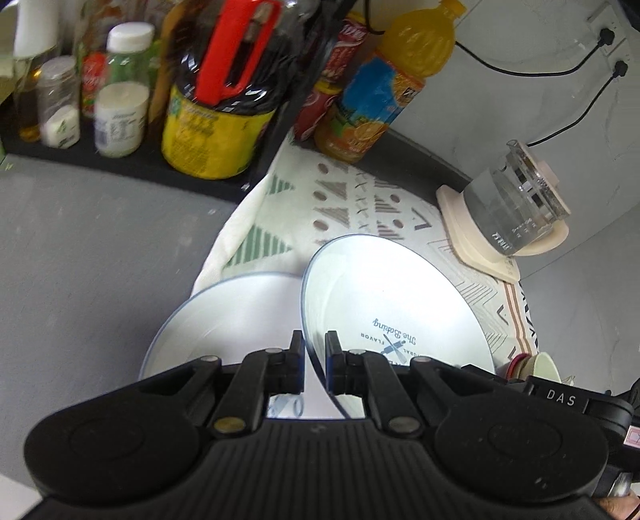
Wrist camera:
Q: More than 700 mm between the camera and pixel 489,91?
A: no
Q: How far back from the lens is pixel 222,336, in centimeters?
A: The depth is 20.6 cm.
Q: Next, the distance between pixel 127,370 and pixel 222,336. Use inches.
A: ~3.1 in
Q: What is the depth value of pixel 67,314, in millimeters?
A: Roughly 167 mm from the viewpoint.
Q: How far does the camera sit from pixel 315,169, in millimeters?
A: It's roughly 362 mm from the lens.
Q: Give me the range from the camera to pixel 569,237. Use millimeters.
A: 733 mm or so.
